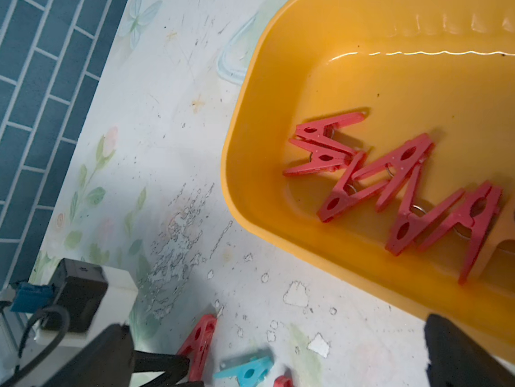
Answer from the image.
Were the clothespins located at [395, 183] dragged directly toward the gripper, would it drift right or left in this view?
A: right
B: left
B: left
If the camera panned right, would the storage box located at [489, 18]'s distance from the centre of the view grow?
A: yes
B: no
B: no
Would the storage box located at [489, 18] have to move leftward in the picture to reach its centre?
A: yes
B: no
A: yes
